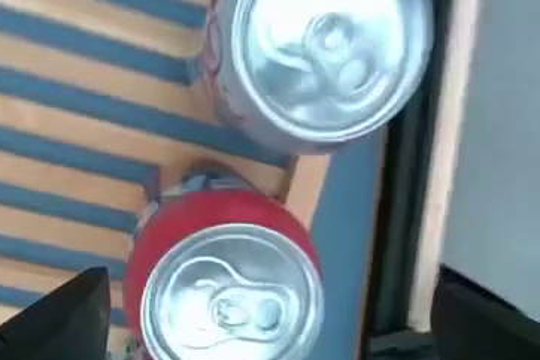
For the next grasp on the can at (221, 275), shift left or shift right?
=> Confirmed: left.
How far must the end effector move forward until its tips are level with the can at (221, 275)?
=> The can at (221, 275) is 1.2 inches ahead.
